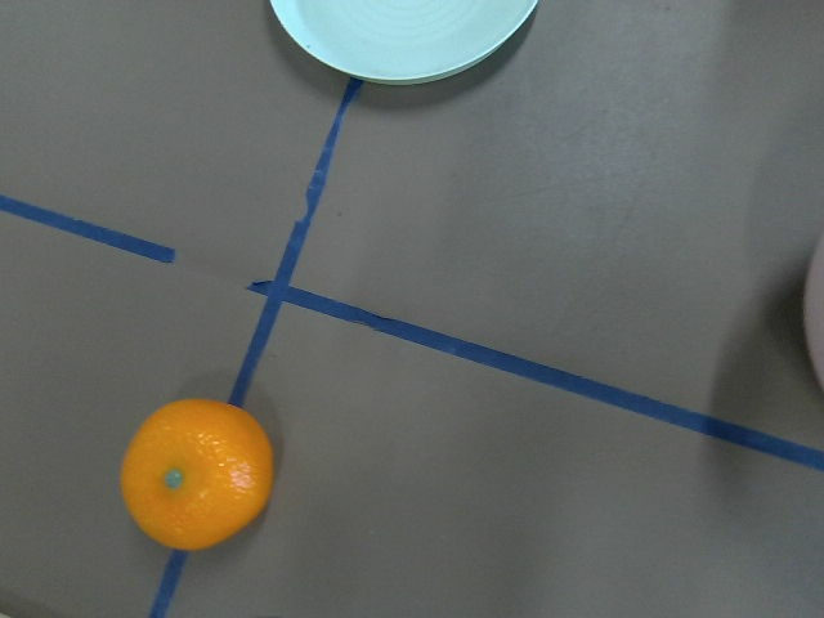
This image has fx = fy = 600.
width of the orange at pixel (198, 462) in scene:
2.9 inches
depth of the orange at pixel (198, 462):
11.5 inches
